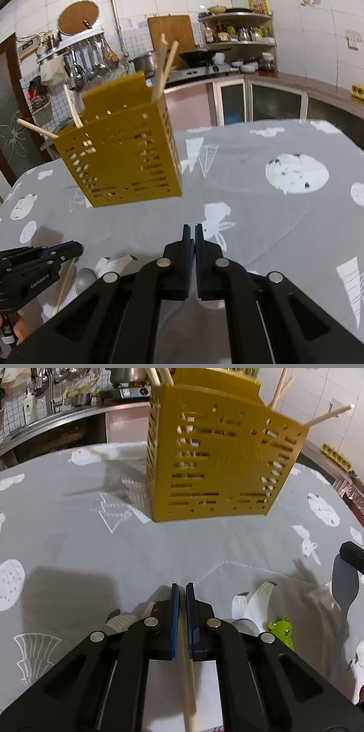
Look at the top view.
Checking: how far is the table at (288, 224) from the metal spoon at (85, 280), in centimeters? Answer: Approximately 24.1 centimeters
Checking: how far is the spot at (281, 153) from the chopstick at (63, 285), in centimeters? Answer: Approximately 39.4 centimeters
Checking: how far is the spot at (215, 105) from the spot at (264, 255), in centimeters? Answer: Approximately 125.0 centimeters
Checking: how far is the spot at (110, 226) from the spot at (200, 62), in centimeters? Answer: Approximately 137.9 centimeters
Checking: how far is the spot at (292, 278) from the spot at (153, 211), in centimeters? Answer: Approximately 18.6 centimeters
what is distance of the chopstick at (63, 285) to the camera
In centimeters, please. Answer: Approximately 15.4 centimeters
